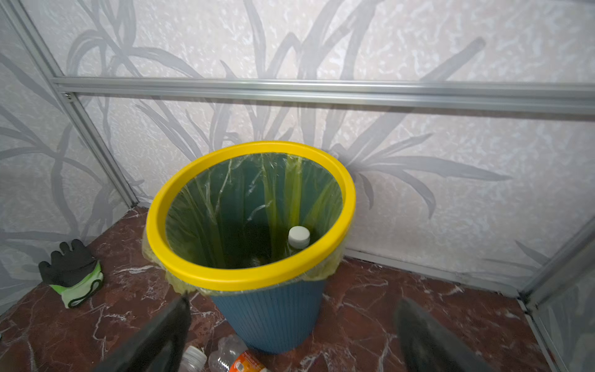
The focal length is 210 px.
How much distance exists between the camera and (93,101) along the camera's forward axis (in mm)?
588

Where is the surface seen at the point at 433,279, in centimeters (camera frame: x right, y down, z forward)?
(33.6, 20.1, 48.9)

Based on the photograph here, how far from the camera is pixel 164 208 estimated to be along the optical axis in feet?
0.928

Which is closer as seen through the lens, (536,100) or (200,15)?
(536,100)

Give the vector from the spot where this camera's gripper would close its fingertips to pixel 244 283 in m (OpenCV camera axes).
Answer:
(-0.040, 0.031, 0.096)

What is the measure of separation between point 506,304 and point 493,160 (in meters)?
0.302

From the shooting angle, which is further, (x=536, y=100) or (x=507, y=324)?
(x=507, y=324)

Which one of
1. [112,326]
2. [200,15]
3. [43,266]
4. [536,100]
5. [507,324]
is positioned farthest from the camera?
[43,266]

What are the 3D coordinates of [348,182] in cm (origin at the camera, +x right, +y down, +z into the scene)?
(8.1, -0.6, 28.7)

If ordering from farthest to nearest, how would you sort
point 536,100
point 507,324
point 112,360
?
point 507,324 > point 536,100 > point 112,360

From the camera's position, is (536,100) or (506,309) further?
(506,309)

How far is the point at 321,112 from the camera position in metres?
0.413

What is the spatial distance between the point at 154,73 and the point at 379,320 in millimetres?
708

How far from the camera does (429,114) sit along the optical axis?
0.356 m

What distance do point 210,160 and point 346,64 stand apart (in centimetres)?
28.0

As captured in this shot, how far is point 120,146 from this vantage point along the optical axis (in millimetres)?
663

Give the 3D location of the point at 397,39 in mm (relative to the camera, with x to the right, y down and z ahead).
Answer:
(162, -209, 315)

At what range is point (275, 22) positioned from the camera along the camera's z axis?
13.88 inches

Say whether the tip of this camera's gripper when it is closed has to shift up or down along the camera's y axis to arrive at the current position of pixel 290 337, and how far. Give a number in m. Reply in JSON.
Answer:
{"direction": "down", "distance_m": 0.192}

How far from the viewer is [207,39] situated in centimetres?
40.3

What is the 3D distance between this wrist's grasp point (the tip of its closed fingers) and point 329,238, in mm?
130

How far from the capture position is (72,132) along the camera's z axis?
62.1 centimetres

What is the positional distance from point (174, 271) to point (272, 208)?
26.9cm

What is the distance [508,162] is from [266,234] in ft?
1.552

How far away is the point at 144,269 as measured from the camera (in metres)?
0.556

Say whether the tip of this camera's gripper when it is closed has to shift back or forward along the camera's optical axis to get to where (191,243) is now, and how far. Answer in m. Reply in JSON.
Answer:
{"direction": "forward", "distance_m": 0.223}

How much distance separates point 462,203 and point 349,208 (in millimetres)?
330
